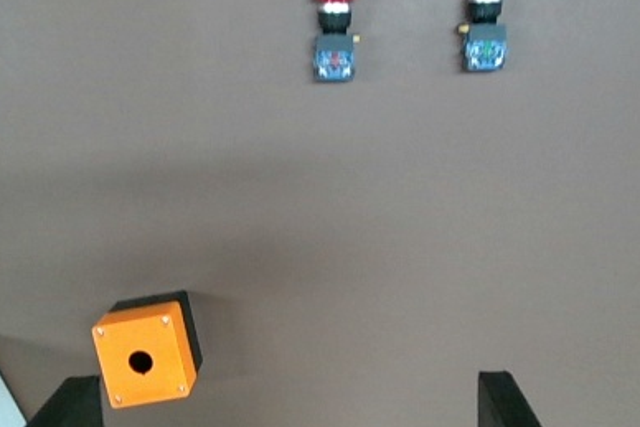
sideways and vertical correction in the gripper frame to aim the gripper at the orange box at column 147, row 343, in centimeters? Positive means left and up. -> (+14.6, -15.1)
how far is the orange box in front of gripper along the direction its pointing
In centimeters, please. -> 37.5
